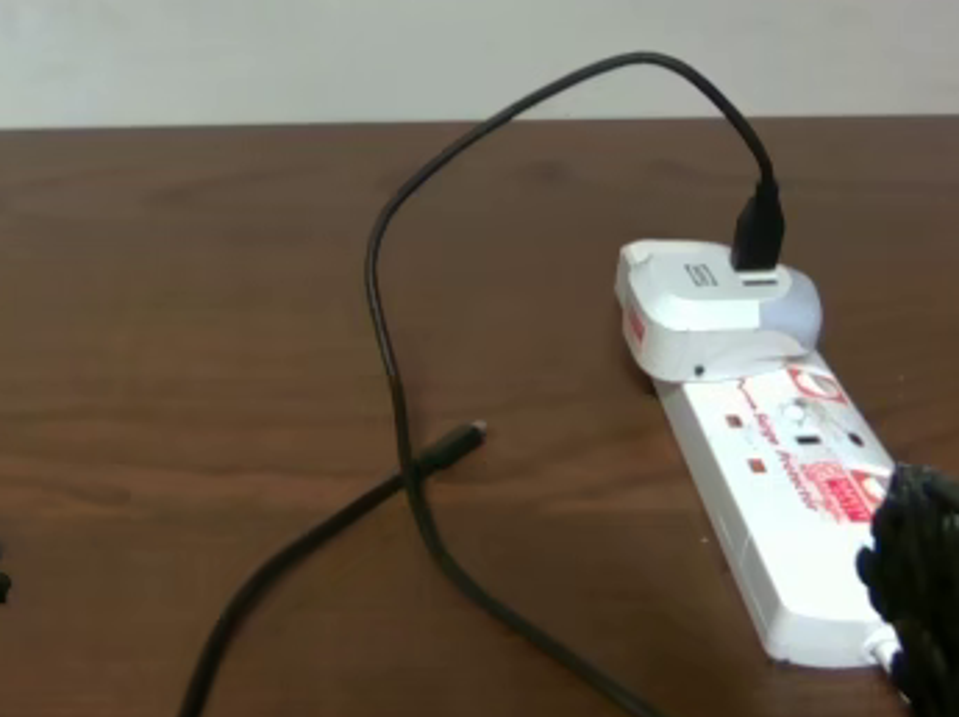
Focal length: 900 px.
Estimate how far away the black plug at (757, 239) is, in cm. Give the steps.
Physical span: about 3.3 cm
Edge pixels: (757, 184), (757, 270)
Apparent span = 270 - 184 = 86 px
Depth = focal length * physical span / apparent span = 900 * 3.3 / 86 = 34.5 cm
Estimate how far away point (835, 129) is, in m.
0.590
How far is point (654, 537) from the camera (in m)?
0.307
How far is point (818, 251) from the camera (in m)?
0.461
